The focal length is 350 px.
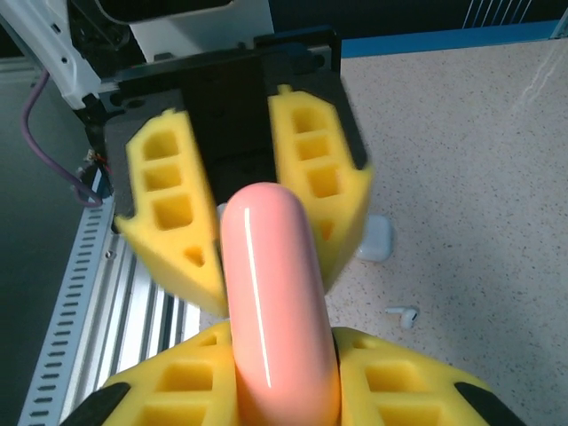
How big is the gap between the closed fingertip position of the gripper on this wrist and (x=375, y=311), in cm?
30.6

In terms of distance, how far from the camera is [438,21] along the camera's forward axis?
0.670m

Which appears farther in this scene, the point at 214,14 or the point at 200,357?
the point at 214,14

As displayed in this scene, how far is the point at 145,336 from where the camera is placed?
37.6 cm

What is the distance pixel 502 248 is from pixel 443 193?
3.78 inches

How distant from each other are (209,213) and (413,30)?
740 mm

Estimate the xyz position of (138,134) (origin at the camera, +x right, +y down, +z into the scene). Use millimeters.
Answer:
(-47, -26, 111)

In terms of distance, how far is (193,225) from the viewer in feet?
0.323

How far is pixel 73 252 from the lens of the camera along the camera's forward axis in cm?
43.9

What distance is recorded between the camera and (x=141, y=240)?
9.7 centimetres

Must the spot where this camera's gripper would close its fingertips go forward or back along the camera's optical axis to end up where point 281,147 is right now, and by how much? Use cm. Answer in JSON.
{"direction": "forward", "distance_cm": 1.7}

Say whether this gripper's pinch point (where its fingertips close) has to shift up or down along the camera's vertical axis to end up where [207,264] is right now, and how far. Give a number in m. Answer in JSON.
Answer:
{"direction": "up", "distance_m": 0.021}

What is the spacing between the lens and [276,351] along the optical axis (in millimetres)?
65

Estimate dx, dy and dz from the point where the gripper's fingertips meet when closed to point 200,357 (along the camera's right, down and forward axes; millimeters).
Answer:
(-19, -5, -21)

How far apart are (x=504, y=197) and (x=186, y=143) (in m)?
0.461

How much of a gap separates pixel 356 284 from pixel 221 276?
1.056ft

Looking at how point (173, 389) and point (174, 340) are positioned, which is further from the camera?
point (174, 340)

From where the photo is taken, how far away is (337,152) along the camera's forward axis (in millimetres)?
110

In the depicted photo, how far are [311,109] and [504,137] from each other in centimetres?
50.5

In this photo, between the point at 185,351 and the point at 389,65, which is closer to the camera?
the point at 185,351

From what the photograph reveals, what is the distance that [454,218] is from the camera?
0.433 metres

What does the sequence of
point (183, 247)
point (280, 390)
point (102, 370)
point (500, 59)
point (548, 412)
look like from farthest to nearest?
point (500, 59) > point (102, 370) > point (548, 412) > point (183, 247) > point (280, 390)

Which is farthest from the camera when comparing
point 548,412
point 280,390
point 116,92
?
point 548,412

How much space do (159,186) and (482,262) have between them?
400mm

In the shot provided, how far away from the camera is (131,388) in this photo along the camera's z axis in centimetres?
6.1

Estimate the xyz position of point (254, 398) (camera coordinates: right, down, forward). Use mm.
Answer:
(-6, 34, 64)

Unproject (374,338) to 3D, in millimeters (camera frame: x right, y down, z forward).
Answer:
(21, 28, 80)
